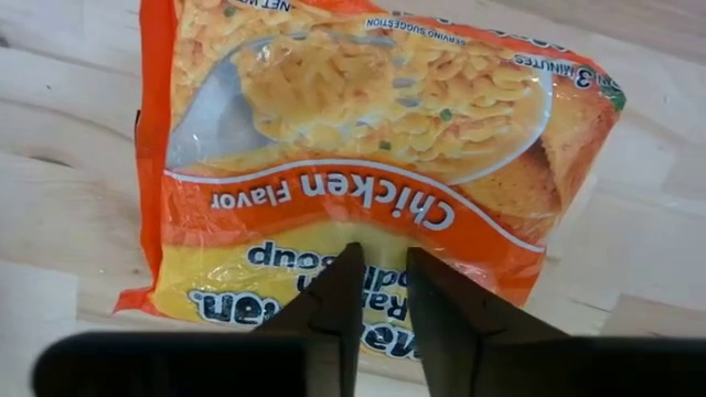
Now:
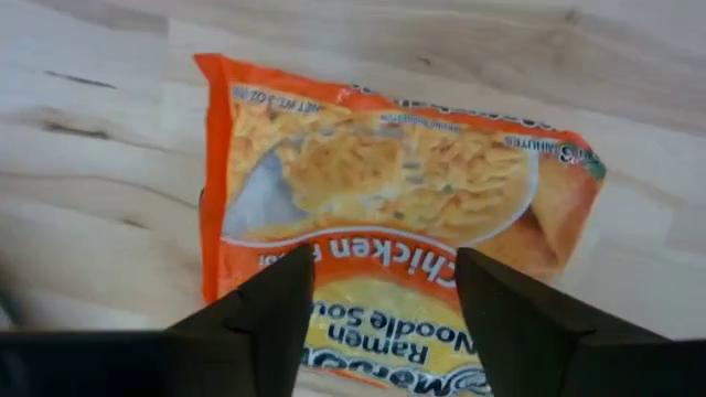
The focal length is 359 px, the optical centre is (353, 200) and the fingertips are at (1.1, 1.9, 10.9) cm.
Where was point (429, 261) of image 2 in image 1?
[417, 202]
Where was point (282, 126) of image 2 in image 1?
[242, 26]
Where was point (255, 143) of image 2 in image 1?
[206, 48]
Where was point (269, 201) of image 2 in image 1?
[225, 124]
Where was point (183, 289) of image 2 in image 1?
[121, 242]
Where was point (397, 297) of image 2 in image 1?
[379, 243]
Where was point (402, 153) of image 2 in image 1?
[392, 68]
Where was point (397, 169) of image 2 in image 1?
[386, 88]
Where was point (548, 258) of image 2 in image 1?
[551, 201]
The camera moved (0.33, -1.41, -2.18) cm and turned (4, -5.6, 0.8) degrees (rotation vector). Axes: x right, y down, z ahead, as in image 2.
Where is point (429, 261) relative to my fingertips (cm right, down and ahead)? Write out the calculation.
Same point in image 1: (417, 202)
Lens distortion: small
With the camera's turn undone = (417, 202) rotated by (-4, 5.6, -0.8) degrees = (454, 226)
Disparity in y = 226 - 261 = -35 px
Pixels from centre = 226 - 200 = 26 px
Depth = (focal length * move down - pixels from centre * move ahead) / disparity = (359 * (-1.41) - 26 * (-2.18)) / (-35) = (-506.19 - (-56.68)) / (-35) = -449.51 / (-35) = 12.8 cm
Right of the camera = (x - centre x) * depth / focal length = (429 - 353) * 12.8 / 359 = 2.7 cm
Down from the camera = (y - centre y) * depth / focal length = (261 - 200) * 12.8 / 359 = 2.2 cm
Offset = (right, down, depth) - fingertips = (2.7, 2.2, 12.8) - (1.1, 1.9, 10.9) = (1.6, 0.3, 1.9) cm
Between the fingers? no
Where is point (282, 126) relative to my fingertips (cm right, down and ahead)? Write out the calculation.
Same point in image 1: (242, 26)
Lens distortion: small
With the camera's turn undone = (242, 26) rotated by (-4, 5.6, -0.8) degrees = (280, 61)
Disparity in y = 61 - 126 = -65 px
Pixels from centre = 61 - 200 = -139 px
Depth = (focal length * move down - pixels from centre * move ahead) / disparity = (359 * (-1.41) - (-139) * (-2.18)) / (-65) = (-506.19 - 303.02) / (-65) = -809.21 / (-65) = 12.4 cm
Right of the camera = (x - centre x) * depth / focal length = (282 - 353) * 12.4 / 359 = -2.5 cm
Down from the camera = (y - centre y) * depth / focal length = (126 - 200) * 12.4 / 359 = -2.6 cm
Offset = (right, down, depth) - fingertips = (-2.5, -2.6, 12.4) - (1.1, 1.9, 10.9) = (-3.6, -4.5, 1.5) cm
Between the fingers? no
